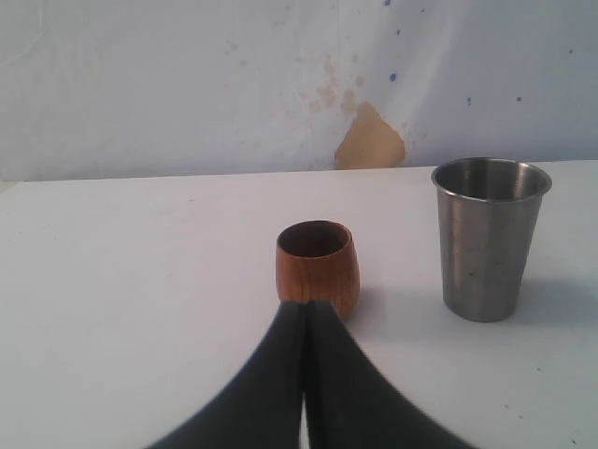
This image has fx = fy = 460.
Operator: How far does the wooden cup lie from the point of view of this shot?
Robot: 0.382 meters
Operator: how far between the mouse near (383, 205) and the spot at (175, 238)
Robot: I don't see the mouse anywhere in the frame.
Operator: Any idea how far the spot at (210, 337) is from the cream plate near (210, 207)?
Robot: I don't see a cream plate.
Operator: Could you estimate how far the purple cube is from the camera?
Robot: This photo doesn't show any purple cube.
